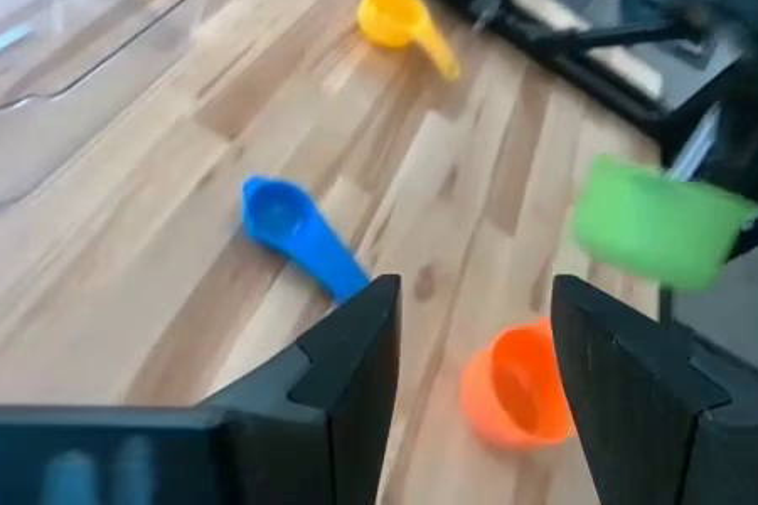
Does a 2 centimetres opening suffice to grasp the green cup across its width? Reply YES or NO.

NO

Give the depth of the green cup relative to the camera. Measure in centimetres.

25.3 centimetres

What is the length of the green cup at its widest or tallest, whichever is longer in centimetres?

7.2 centimetres

